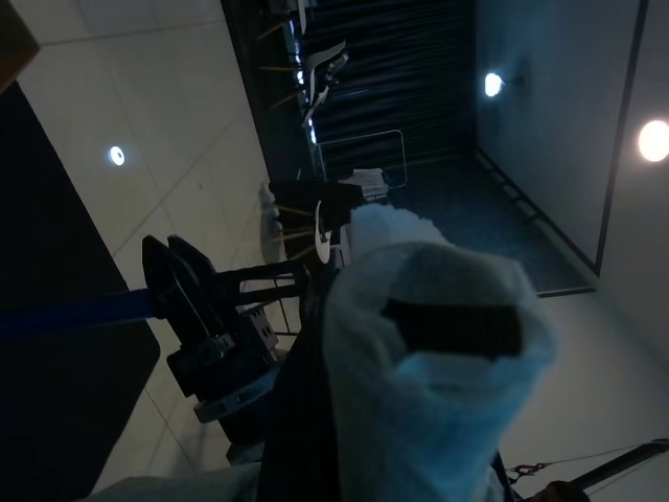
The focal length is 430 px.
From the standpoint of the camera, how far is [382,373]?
113mm

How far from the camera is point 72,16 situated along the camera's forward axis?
1.261 metres

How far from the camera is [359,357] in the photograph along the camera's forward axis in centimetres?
11.4

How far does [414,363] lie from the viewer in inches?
4.20

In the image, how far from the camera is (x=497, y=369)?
0.344 ft

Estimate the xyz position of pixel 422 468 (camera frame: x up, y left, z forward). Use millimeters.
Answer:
(-59, -23, 113)

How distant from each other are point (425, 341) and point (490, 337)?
0.016 meters

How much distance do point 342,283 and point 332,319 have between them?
0.012 metres

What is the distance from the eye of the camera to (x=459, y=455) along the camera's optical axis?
10.7 cm

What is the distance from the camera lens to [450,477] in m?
0.109

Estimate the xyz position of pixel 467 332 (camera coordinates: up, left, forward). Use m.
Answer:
(-0.022, -0.033, 0.109)

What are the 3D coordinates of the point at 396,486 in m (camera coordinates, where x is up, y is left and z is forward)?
(-0.071, -0.017, 0.125)

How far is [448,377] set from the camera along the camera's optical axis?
104 millimetres

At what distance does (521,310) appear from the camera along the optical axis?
11.3cm

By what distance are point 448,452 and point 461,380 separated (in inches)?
0.83
